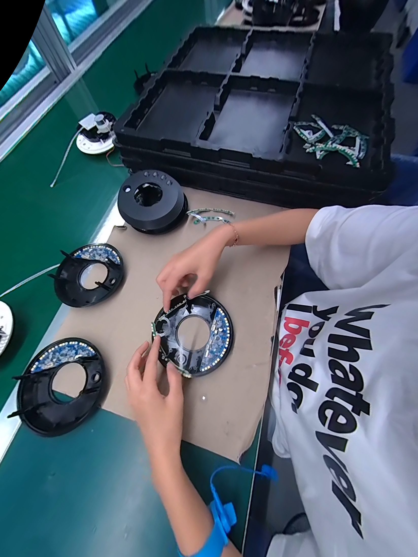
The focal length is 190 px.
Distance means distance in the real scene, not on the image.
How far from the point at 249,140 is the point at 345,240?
0.948 ft

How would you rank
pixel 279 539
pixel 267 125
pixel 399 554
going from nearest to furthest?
1. pixel 399 554
2. pixel 279 539
3. pixel 267 125

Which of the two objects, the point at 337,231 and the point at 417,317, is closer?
the point at 417,317

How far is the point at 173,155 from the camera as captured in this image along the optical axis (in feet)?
1.268

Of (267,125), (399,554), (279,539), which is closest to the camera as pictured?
(399,554)

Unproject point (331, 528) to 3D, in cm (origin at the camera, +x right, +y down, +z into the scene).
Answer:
(13.3, 27.0, 20.7)

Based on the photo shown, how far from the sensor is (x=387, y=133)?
0.329 meters

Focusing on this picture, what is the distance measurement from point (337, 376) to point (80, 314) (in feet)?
1.347

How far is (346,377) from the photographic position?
0.238 m

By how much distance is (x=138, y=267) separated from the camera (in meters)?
0.375

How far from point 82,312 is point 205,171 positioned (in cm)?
36.0

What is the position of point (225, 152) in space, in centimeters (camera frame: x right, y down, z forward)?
(3.0, -23.3, 35.5)

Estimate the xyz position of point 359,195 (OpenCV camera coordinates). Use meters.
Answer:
(0.263, -0.145, 0.335)

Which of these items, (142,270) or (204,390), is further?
(142,270)

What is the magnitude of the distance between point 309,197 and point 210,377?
0.377 metres

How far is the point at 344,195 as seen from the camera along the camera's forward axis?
345 mm

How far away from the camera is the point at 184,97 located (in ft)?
1.574

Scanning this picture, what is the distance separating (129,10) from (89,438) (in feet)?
4.876

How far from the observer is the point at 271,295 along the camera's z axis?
339 millimetres

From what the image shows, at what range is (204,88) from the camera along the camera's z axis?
0.459 meters

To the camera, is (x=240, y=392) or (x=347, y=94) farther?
(x=347, y=94)

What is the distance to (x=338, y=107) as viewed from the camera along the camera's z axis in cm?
41.7

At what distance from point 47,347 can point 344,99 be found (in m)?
0.744
